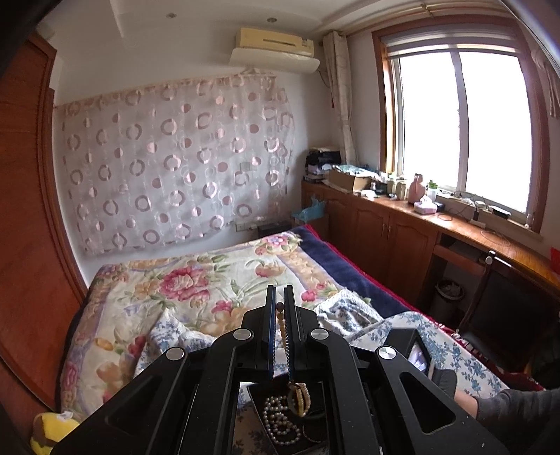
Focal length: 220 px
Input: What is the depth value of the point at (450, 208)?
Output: Roughly 1218 mm
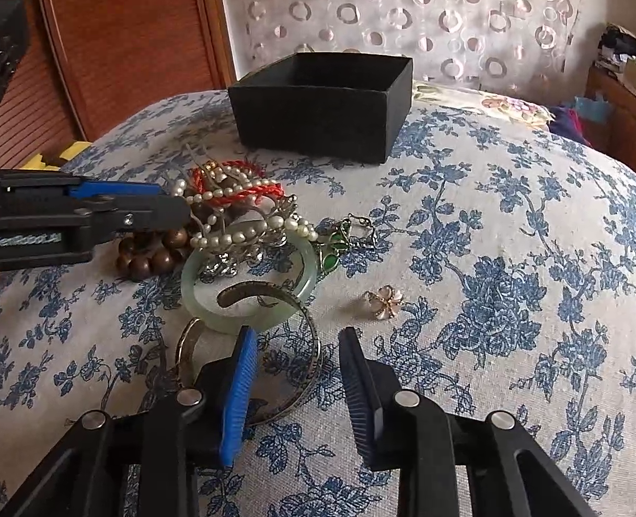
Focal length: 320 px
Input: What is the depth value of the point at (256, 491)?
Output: Roughly 92 mm
